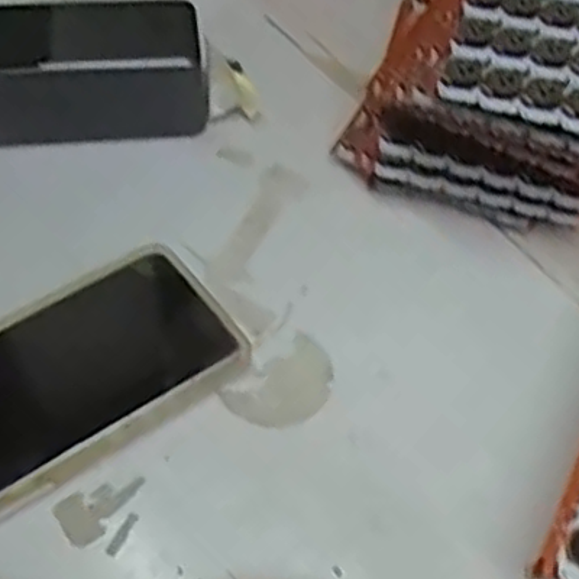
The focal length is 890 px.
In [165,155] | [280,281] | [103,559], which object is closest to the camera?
[103,559]

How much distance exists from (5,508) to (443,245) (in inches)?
9.88

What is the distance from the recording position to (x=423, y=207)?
48.4 cm

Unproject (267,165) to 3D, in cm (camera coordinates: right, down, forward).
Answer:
(-1.1, -6.6, 50.1)

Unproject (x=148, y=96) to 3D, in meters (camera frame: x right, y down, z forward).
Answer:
(-0.073, -0.099, 0.490)

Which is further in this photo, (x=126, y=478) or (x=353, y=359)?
(x=353, y=359)

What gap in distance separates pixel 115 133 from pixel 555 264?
24.6cm

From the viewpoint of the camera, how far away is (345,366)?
0.42 meters

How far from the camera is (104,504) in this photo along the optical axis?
1.242ft

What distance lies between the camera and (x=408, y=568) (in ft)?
1.18

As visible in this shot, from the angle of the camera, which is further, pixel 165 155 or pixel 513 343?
pixel 165 155

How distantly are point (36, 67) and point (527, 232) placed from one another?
26.1cm

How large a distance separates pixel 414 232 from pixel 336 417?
0.396 ft

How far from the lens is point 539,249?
46.6 cm

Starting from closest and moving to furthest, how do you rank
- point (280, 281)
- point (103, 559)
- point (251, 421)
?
point (103, 559) → point (251, 421) → point (280, 281)

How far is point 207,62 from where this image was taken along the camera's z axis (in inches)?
19.73

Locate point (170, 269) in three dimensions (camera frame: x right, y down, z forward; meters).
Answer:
(-0.057, -0.008, 0.442)

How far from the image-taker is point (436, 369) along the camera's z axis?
1.407ft

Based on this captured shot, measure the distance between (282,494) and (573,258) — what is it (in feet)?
0.67

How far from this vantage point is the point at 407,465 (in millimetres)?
395

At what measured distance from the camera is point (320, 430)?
1.316ft

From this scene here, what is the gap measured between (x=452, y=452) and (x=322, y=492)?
66 millimetres

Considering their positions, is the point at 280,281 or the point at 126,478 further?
the point at 280,281
